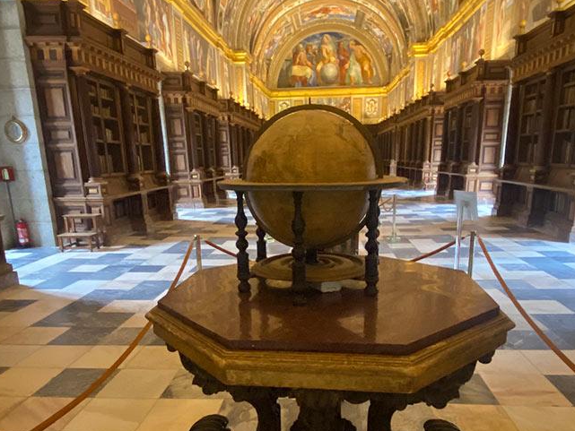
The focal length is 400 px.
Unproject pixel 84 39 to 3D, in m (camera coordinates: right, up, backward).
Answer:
(-3.87, 3.34, -7.86)

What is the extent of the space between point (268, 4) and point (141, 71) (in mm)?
20652

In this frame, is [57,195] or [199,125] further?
[199,125]

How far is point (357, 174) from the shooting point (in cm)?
202

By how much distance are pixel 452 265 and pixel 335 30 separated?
3434cm

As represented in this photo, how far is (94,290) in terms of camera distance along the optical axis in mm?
5772

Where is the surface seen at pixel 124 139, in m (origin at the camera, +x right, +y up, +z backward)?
(-3.95, 1.82, -9.86)

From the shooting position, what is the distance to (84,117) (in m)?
8.20

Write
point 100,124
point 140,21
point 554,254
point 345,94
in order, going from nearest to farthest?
point 554,254 → point 100,124 → point 140,21 → point 345,94

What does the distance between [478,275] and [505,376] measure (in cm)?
292

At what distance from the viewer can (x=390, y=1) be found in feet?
88.2

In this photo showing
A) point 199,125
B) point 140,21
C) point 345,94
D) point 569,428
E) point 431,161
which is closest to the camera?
point 569,428

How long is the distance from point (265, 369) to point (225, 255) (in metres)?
6.17

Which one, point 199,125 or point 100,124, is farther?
point 199,125

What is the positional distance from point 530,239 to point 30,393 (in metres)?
9.09

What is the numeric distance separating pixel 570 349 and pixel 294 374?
140 inches

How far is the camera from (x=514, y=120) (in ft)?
36.2

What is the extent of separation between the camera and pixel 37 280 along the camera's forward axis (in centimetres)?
636

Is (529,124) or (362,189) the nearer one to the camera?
(362,189)

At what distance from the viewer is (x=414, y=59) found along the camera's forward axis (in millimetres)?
24360

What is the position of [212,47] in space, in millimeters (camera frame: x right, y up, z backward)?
(-3709, 8220, -20183)

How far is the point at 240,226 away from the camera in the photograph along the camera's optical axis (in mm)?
2180

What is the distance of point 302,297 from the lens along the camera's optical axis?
78.5 inches
